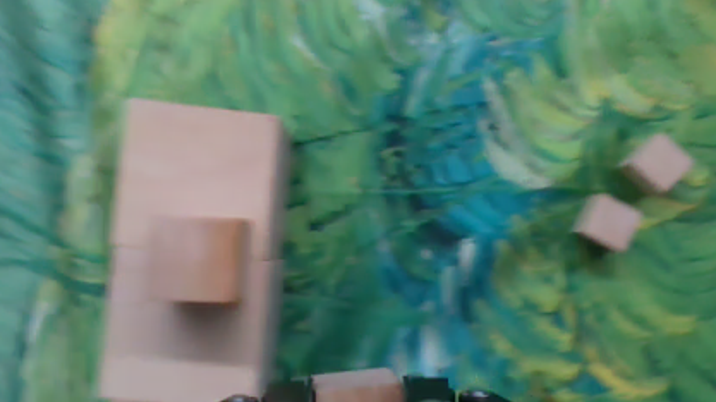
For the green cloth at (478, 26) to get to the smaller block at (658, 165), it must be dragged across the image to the right.
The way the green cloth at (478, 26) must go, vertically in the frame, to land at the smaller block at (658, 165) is down.
